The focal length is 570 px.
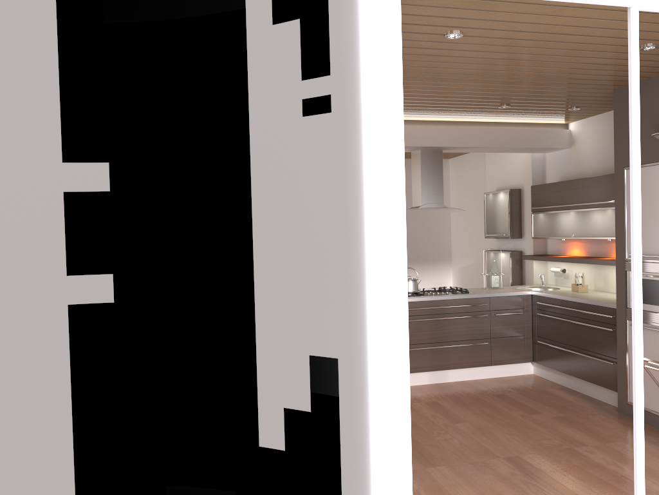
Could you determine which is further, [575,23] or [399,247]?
[575,23]

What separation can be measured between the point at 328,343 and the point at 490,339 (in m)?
4.29

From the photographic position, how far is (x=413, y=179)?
607cm

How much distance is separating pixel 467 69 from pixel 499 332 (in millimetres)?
2989

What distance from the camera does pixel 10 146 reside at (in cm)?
177

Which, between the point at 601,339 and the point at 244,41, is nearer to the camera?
the point at 244,41

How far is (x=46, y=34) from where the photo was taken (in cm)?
179

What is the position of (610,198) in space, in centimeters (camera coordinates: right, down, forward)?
(257, -44, 522)

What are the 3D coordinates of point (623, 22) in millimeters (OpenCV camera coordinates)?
(1637, -1247, 3174)

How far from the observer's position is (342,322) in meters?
2.04

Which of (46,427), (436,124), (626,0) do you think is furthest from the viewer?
(436,124)

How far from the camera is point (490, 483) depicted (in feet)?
11.6

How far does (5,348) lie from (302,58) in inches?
53.1

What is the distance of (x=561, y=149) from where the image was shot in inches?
250

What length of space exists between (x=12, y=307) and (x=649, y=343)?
446 cm

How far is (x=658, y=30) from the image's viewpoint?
10.9 feet

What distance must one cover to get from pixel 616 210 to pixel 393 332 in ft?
11.4

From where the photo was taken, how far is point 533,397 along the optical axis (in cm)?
531

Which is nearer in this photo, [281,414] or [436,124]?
[281,414]

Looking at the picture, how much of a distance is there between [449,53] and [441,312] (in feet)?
9.51

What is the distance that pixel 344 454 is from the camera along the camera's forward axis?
2.05 meters

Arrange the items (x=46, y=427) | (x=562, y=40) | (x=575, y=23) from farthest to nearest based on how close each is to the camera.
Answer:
(x=562, y=40), (x=575, y=23), (x=46, y=427)

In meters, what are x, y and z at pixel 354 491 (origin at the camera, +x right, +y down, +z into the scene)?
(0.09, 0.88, 2.06)
